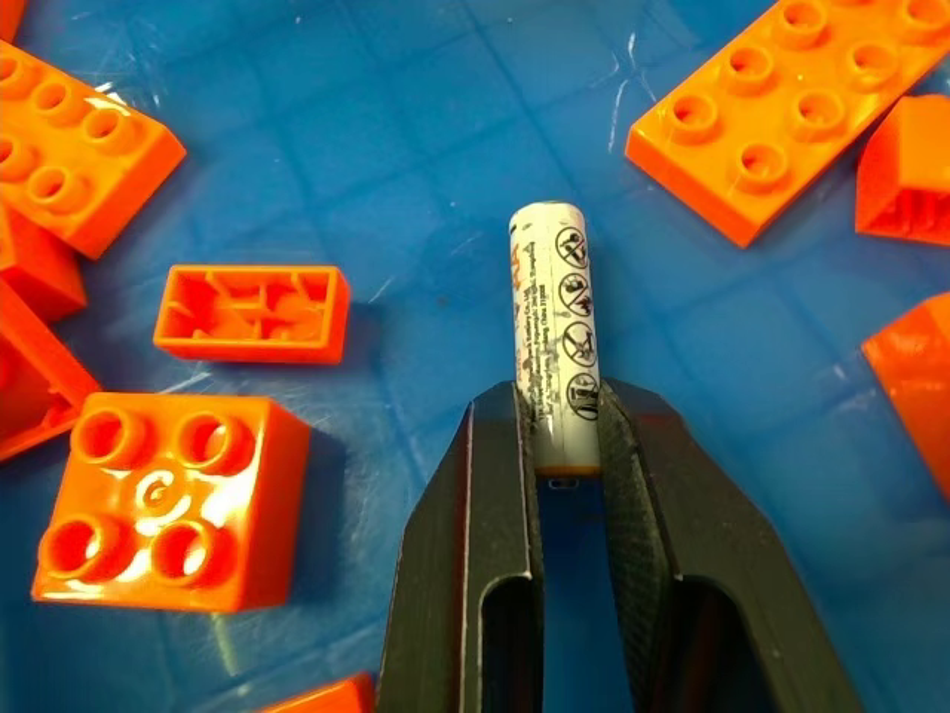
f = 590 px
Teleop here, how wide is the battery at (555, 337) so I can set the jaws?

Roughly 1.4 cm

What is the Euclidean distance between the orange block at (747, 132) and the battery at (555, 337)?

Roughly 6.0 cm

